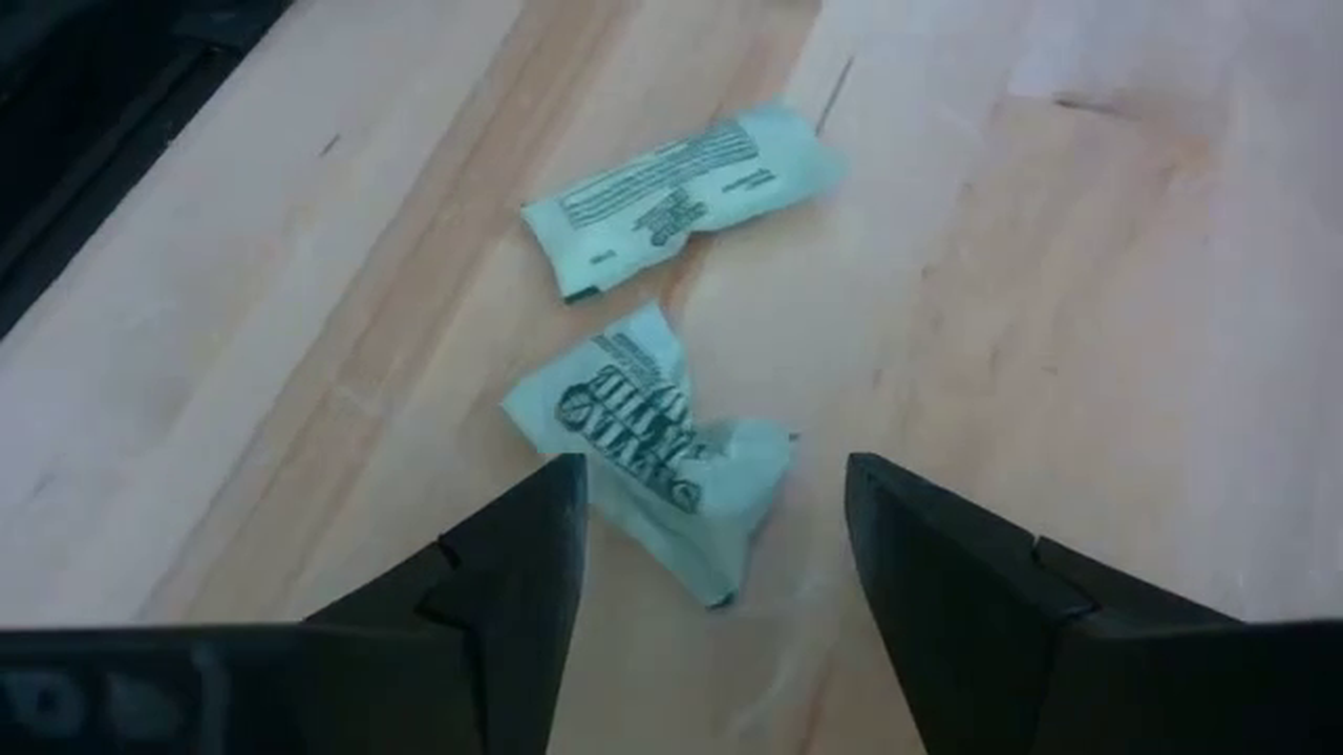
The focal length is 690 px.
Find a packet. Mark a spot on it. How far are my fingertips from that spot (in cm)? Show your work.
Where the fingertips would meet: pixel (733, 489), depth ≈ 10.9 cm
Packet: pixel (739, 170), depth ≈ 14.2 cm
Ahead = object depth - fingertip depth = 14.2 - 10.9 = 3.3 cm
Right of the fingertips ≈ 0.5 cm
Down from the fingertips ≈ -6.0 cm
Total distance = √(ahead² + right² + down²) = √(3.3² + 0.5² + (-6.0)²) = 6.9 cm
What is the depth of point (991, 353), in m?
0.12
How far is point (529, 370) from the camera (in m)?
0.13
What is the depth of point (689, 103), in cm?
15.5
